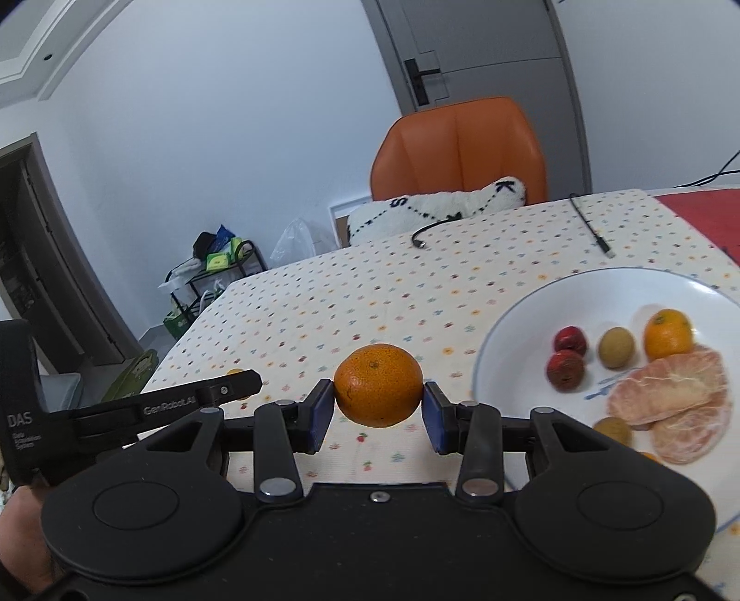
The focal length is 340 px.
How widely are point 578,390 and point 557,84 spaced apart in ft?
5.621

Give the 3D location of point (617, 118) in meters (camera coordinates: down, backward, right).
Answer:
(-0.759, -0.999, 0.964)

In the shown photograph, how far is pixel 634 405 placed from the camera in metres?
0.148

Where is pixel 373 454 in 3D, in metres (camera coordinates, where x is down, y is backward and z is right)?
(0.098, -0.211, -0.004)

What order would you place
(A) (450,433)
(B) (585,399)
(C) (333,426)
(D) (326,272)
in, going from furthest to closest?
(D) (326,272) > (C) (333,426) > (B) (585,399) > (A) (450,433)

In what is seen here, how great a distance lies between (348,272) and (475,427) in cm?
39.4

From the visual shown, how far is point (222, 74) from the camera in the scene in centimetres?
138.2

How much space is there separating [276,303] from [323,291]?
7.1 centimetres

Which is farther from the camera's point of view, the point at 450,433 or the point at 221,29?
the point at 221,29

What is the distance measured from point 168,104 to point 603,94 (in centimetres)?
222.4

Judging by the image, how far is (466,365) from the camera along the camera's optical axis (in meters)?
0.254

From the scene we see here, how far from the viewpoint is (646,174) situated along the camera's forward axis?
0.946 meters

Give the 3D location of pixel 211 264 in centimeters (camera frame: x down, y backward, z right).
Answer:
(-22.6, -174.8, -93.6)

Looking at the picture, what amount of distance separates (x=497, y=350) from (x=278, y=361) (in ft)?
0.730

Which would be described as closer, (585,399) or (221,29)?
(585,399)

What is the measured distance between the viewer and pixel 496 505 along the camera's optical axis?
52mm

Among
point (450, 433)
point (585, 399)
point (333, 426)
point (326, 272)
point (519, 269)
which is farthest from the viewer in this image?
point (326, 272)

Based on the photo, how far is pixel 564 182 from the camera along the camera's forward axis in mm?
1536

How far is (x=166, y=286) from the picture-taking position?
1836mm

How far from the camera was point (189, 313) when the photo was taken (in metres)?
2.018

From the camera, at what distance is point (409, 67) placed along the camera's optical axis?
4.340ft

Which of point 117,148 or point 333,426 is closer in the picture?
point 333,426

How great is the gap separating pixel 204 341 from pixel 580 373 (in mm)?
440
